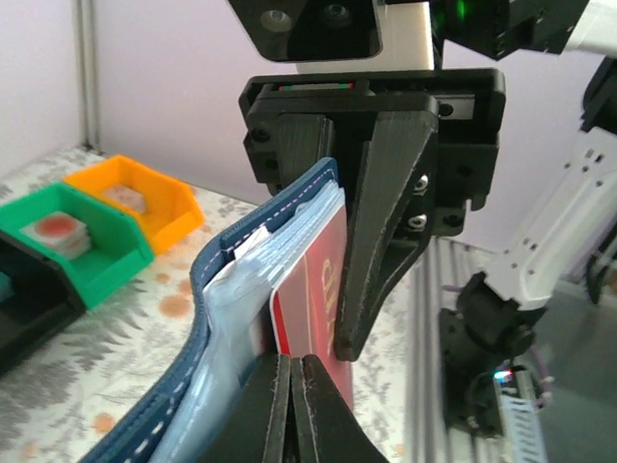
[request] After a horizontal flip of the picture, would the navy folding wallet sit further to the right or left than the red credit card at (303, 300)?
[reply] Right
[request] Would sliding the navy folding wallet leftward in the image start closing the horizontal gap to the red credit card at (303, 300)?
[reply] No
